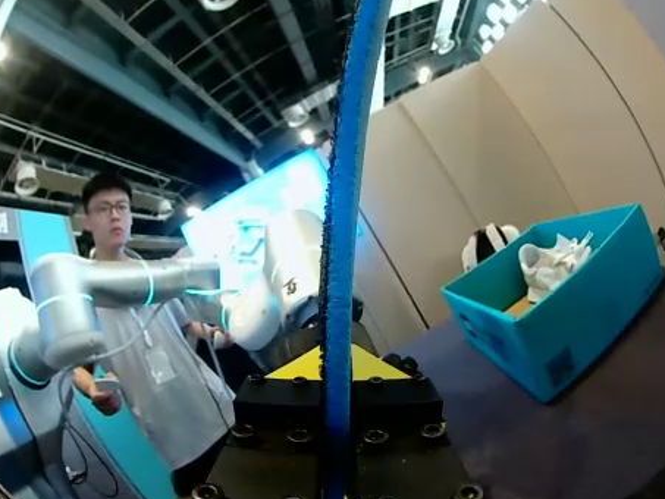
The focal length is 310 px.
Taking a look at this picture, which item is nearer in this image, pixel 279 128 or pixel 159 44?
pixel 159 44

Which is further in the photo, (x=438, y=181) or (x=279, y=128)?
(x=279, y=128)

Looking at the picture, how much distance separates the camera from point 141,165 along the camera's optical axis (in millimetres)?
5034

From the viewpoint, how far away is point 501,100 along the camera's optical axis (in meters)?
1.87

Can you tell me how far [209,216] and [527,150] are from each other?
2.29m

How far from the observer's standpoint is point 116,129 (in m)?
3.99

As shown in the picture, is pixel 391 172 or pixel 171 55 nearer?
pixel 391 172

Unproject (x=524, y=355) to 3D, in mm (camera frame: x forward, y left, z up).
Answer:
(315, -237, -136)

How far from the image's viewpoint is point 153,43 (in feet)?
10.13

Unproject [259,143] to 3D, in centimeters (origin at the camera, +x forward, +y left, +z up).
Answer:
(617.2, 157.0, 224.5)

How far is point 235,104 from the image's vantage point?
520.0cm

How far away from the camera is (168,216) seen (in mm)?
5817

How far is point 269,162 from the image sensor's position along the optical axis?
6.19 metres

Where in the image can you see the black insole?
[355, 166]

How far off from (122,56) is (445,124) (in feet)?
14.13

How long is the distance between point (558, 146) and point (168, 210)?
21.236 feet

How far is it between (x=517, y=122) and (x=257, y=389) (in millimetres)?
2454

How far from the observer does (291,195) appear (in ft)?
6.23
